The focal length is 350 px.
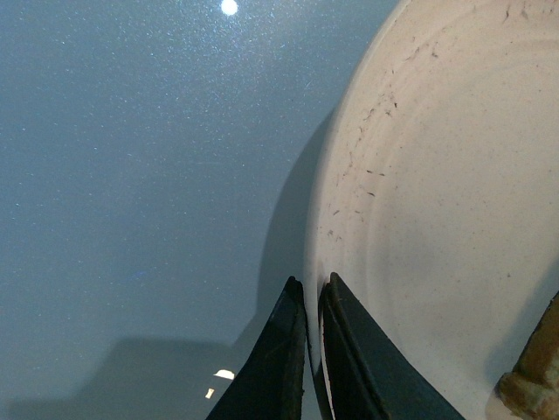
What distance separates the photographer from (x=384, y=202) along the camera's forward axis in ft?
0.371

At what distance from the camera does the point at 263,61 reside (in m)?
0.112

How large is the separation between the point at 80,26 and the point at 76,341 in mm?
93

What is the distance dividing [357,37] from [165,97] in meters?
0.066

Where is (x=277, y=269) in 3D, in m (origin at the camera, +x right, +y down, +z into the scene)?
(-0.001, 0.017, 0.110)

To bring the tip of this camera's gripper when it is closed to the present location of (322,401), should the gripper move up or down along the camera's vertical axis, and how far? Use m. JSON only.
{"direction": "down", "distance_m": 0.023}

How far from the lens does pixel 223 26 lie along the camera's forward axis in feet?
0.361

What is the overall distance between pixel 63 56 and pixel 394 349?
0.119 m

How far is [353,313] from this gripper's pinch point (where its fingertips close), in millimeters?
22

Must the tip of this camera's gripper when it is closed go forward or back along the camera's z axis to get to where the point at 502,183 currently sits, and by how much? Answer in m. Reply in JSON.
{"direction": "forward", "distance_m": 0.020}

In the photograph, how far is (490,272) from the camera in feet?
0.394

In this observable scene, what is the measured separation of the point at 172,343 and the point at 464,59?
0.135 m

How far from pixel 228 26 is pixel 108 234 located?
0.245 ft

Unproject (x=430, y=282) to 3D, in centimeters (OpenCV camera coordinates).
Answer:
(5.0, 2.2, 11.5)

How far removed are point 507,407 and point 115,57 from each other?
0.173 meters

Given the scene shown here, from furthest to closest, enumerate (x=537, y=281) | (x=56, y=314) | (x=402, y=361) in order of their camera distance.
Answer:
(x=537, y=281) → (x=56, y=314) → (x=402, y=361)

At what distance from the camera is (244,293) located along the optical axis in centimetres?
11.0

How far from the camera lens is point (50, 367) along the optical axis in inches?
3.95

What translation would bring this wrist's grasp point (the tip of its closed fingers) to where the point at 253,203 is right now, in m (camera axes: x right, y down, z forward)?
(-0.017, -0.025, 0.009)

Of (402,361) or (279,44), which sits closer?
(402,361)

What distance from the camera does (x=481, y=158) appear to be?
0.120 metres

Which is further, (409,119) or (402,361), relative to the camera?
(409,119)

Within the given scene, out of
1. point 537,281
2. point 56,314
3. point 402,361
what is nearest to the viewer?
point 402,361

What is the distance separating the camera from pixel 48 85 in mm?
101

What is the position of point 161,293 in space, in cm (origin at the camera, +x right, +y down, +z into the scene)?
(-3.6, 2.4, 10.6)

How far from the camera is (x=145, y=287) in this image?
0.346ft
